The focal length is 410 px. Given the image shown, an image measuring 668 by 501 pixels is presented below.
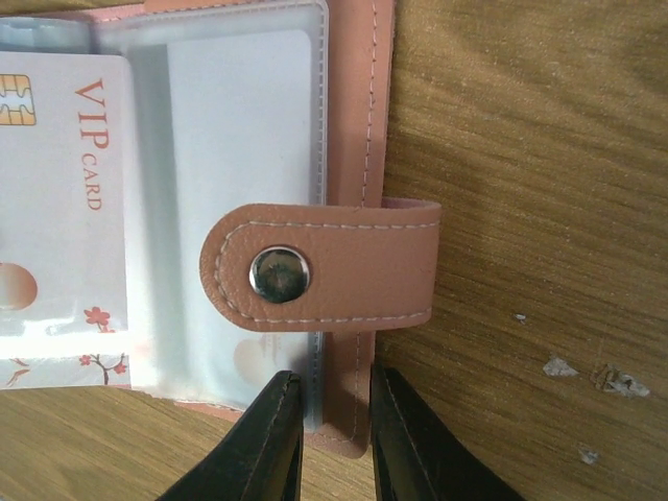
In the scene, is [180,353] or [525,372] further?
[180,353]

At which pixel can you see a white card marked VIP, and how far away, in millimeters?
(63, 209), 100 millimeters

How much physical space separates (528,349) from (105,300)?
102mm

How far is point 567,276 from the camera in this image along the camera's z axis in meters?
0.08

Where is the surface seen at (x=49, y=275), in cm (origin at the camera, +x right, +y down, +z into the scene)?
(-7.4, 0.6, 10.5)

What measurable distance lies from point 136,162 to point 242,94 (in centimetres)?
3.2

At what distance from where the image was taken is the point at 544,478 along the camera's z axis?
0.288 feet

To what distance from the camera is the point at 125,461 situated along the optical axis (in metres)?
0.14

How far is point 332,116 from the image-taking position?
0.08 metres

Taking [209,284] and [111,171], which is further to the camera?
[111,171]

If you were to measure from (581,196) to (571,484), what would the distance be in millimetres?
61

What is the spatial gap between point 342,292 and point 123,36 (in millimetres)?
78

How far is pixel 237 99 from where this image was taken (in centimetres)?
8.6

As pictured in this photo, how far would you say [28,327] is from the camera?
108mm

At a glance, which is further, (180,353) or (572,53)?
(180,353)

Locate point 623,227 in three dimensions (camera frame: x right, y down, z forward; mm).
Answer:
(52, -5, 73)

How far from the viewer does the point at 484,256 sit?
0.08 meters

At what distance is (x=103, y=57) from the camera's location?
0.302 feet

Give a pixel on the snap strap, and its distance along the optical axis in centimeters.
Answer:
(334, 266), 6.9 centimeters
